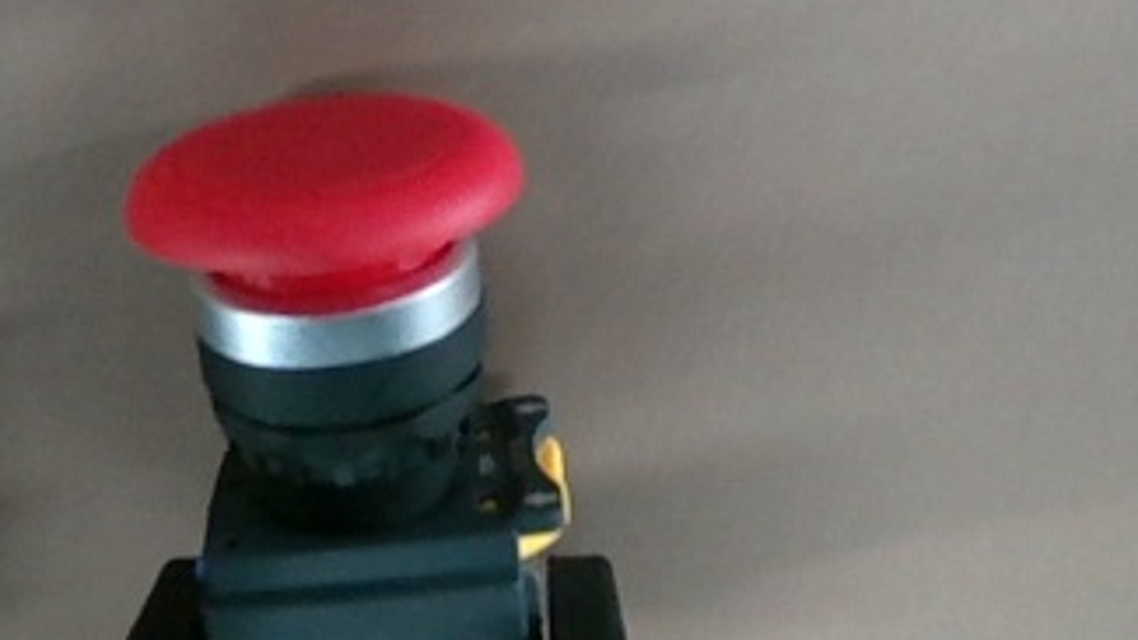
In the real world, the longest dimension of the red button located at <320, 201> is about 3.8 centimeters.
